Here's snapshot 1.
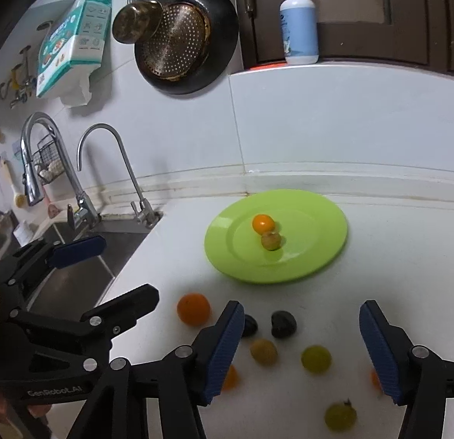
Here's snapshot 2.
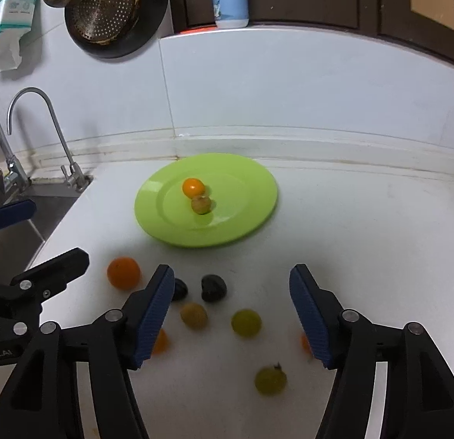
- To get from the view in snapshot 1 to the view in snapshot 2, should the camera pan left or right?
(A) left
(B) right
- (B) right
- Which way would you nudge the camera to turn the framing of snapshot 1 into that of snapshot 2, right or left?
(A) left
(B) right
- (B) right
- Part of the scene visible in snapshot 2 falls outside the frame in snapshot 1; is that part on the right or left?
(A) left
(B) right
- (B) right
